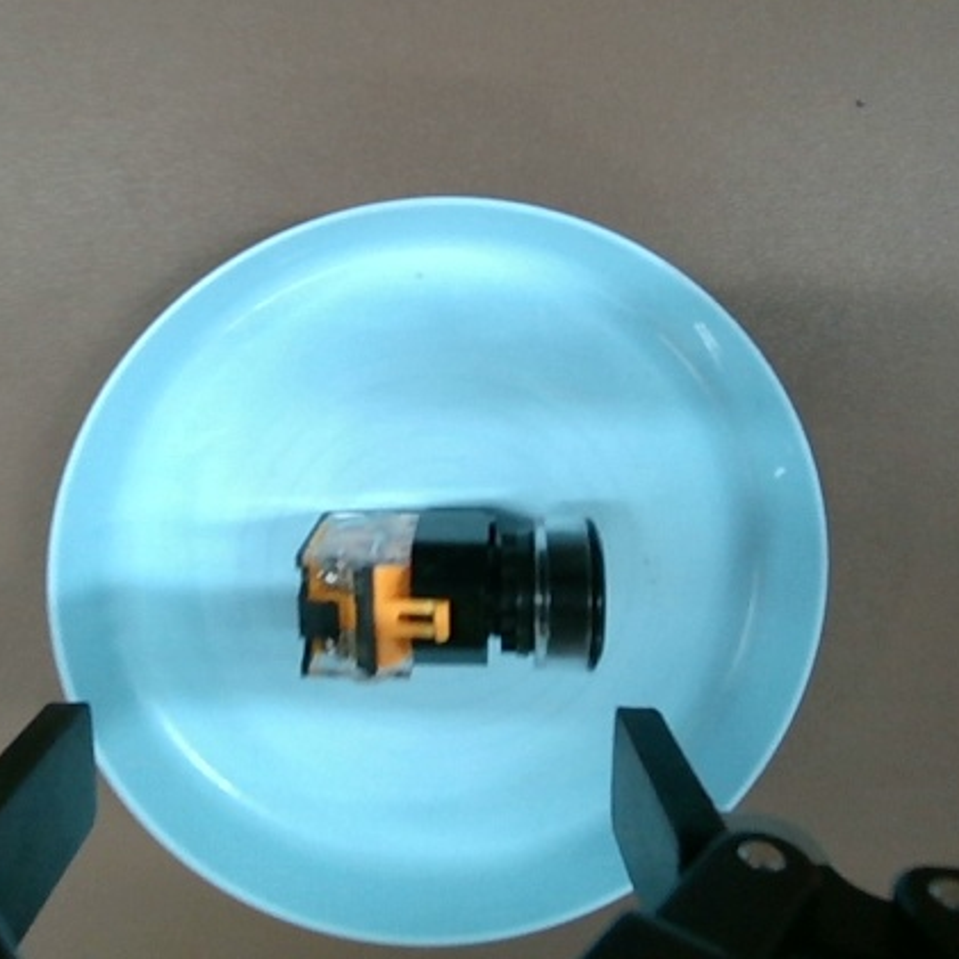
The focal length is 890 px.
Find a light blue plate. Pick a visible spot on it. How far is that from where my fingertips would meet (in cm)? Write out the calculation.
Where the fingertips would meet: pixel (352, 755), depth ≈ 16.4 cm
Light blue plate: pixel (408, 354), depth ≈ 21.4 cm
Ahead = object depth − fingertip depth = 21.4 − 16.4 = 5.0 cm
Right of the fingertips ≈ 1.0 cm
Down from the fingertips ≈ -7.9 cm
Distance = √(ahead² + right² + down²) = √(5.0² + 1.0² + (-7.9)²) = 9.4 cm
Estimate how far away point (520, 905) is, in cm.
22.9
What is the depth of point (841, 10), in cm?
21.4
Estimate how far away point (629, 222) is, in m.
0.219
